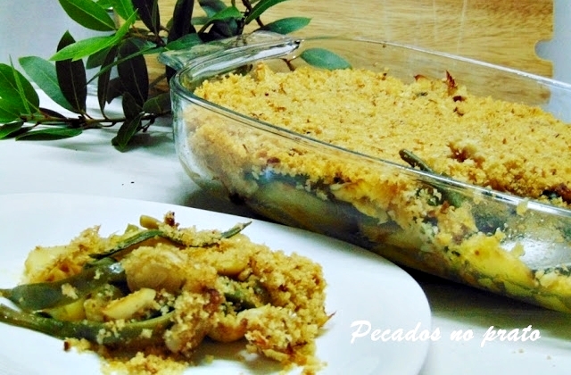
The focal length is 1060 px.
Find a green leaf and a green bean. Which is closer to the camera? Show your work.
Green leaf: pixel (93, 44), depth ≈ 71.4 cm
Green bean: pixel (168, 237), depth ≈ 54.2 cm
Comparison: 54.2 < 71.4
Answer: green bean
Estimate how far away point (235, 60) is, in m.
0.736
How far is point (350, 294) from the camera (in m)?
0.549
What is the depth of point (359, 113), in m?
0.680
